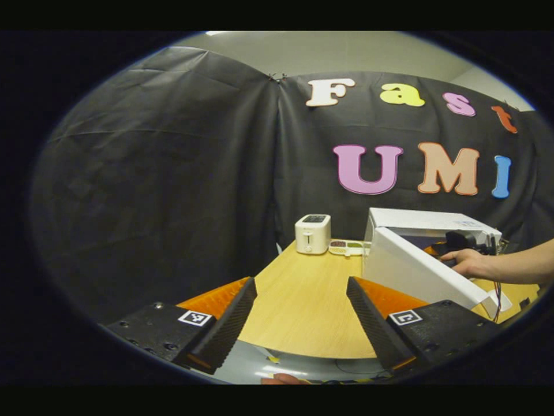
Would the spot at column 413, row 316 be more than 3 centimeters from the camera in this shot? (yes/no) yes
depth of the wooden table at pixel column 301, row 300 It's roughly 46.6 centimeters from the lens.
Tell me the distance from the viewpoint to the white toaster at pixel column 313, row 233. Estimated at 70.5 centimeters.
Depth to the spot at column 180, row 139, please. Maybe 54.3 centimeters.
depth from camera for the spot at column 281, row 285 Its depth is about 55.7 centimeters.
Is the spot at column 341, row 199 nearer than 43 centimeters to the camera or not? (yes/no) no
